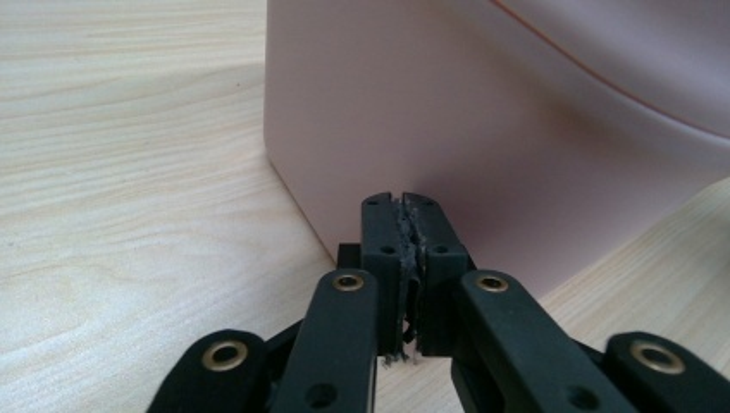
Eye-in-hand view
Question: distance from the pink wall at (517, 129) to the point at (314, 116)?
1. 51 mm 2. 85 mm 3. 141 mm
Answer: 2

Question: Quick check: how far is the point at (391, 80) from the point at (708, 207)?
1. 181 mm 2. 323 mm
Answer: 2

Question: How far does the point at (102, 388) lie from the point of view of this shot?
1. 83 mm 2. 124 mm
Answer: 2

Question: Not the pixel distance, the real one: how far is the point at (393, 388) from the point at (59, 362)?
1. 118 mm 2. 231 mm
Answer: 1

Question: Who's farther from the camera here, the pink wall at (517, 129) or the point at (708, 207)?
1. the pink wall at (517, 129) 2. the point at (708, 207)
Answer: 2

Question: From the camera's point of view, is the point at (59, 362) or the point at (136, 274) farther away?
1. the point at (136, 274) 2. the point at (59, 362)
Answer: 1

Question: Please tell me the depth of the point at (393, 388) as seen from the camera.
1. 41 mm 2. 273 mm 3. 77 mm 4. 145 mm
Answer: 4

